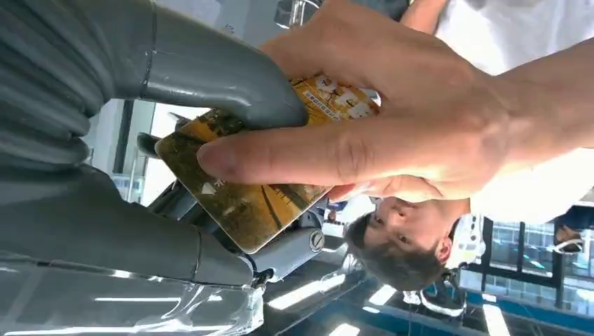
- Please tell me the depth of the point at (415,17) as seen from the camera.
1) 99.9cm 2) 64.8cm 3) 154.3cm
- 2
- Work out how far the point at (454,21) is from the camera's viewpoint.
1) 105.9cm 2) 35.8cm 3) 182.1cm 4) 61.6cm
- 4
